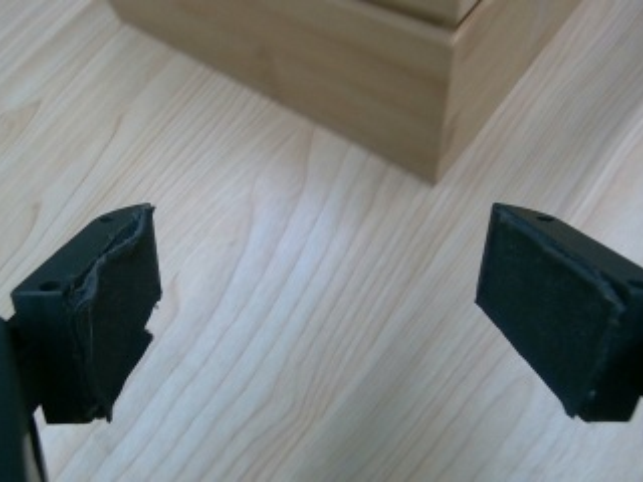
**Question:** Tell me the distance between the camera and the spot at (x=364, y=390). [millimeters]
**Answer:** 156mm.

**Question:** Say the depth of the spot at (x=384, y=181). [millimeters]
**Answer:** 190mm.

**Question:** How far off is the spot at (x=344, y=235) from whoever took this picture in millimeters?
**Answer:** 182mm.

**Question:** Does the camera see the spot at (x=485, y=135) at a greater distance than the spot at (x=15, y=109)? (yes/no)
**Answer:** No.

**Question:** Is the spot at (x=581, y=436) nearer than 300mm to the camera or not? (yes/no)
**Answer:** Yes.

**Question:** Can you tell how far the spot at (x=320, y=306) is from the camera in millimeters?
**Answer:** 171mm.

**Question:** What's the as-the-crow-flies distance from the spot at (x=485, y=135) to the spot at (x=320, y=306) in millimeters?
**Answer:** 101mm.

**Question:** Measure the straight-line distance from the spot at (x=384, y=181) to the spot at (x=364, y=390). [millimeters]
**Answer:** 86mm.

